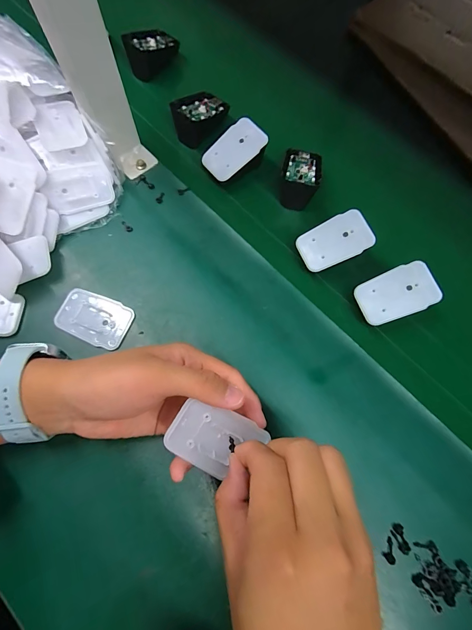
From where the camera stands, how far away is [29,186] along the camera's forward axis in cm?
30.3

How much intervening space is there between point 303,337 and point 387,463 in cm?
12.8

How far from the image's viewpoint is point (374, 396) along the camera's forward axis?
28.3cm

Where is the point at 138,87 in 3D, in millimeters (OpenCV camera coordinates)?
(-126, -293, 402)

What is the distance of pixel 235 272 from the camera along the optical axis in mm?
317

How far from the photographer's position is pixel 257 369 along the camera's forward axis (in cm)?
28.8

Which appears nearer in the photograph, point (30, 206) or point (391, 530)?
point (391, 530)

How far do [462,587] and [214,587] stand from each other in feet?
0.630

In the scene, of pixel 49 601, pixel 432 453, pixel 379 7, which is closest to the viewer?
pixel 49 601

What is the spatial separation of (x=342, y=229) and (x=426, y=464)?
22.4cm

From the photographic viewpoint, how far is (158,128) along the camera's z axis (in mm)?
384

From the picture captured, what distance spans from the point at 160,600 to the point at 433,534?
8.72 inches

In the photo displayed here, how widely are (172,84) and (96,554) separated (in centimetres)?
51.6

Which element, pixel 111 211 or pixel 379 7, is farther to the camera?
pixel 379 7

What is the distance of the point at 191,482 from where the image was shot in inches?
10.08

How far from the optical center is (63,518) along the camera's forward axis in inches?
9.94

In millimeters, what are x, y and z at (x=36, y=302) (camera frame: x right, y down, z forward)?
(-197, -13, 309)

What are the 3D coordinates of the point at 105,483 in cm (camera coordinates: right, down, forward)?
(-10.8, 14.0, 25.9)

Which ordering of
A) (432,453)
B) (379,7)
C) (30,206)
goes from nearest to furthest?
(432,453) < (30,206) < (379,7)

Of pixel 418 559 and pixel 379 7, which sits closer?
pixel 418 559

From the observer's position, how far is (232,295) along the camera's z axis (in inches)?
12.21

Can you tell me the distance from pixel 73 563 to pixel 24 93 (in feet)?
1.411

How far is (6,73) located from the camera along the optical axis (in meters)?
0.283
